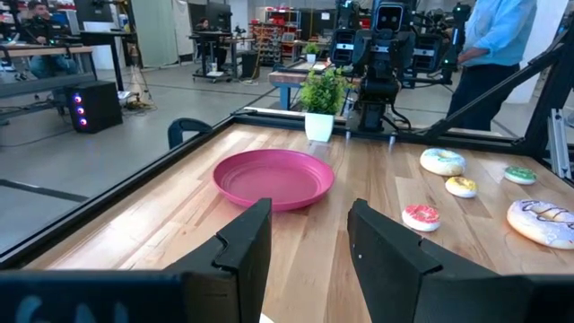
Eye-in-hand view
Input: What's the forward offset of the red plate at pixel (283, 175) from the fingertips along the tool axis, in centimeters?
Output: Around 39.0 cm forward.
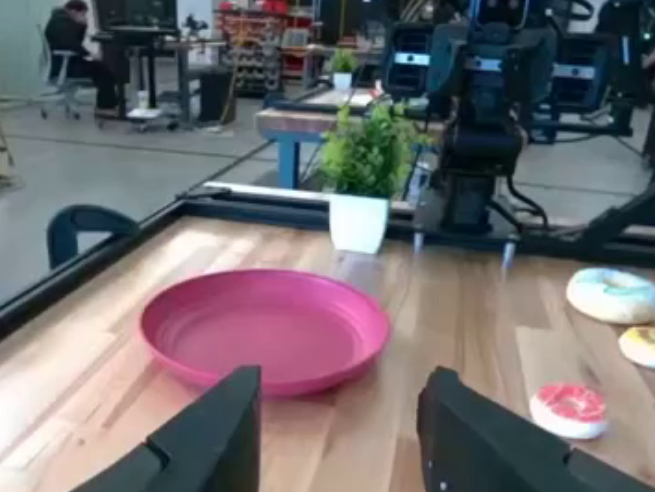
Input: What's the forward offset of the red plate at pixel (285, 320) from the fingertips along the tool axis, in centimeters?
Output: Around 39.3 cm forward.
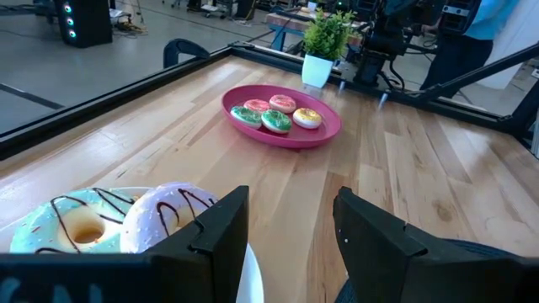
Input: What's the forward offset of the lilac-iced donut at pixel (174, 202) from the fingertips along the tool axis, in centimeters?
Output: Around 3.3 cm forward.
